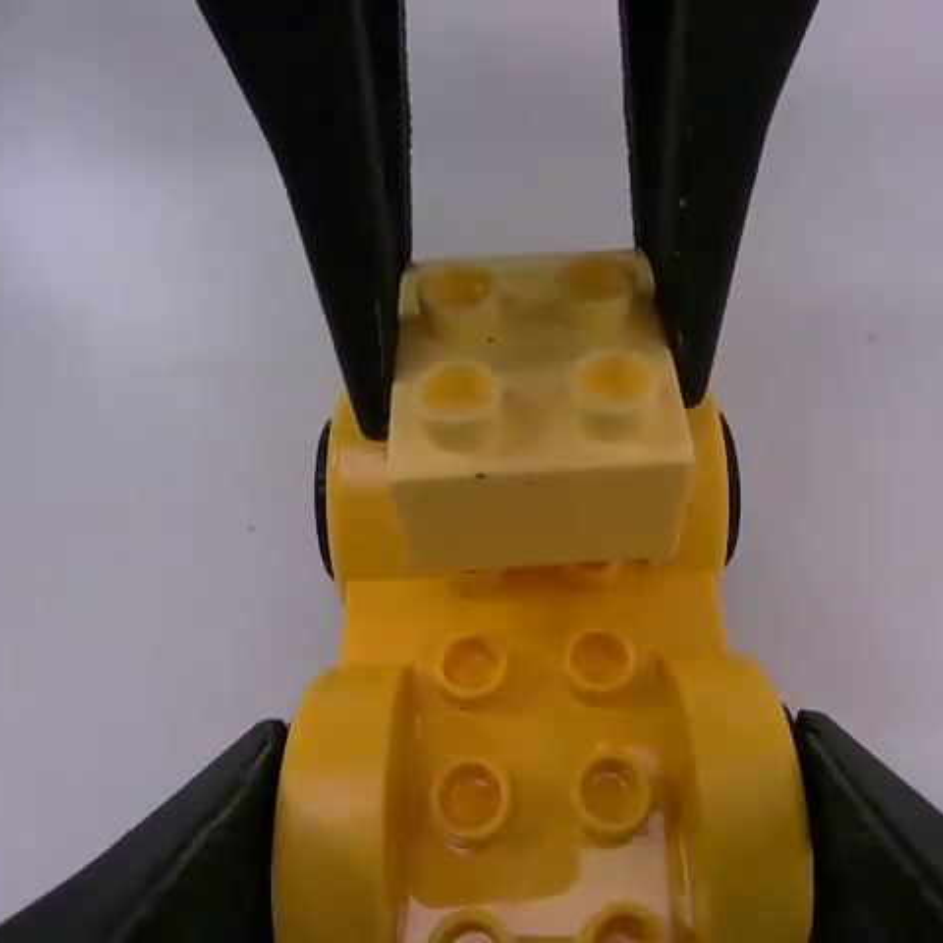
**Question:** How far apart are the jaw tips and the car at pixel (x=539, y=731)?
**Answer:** I estimate 0.4 cm.

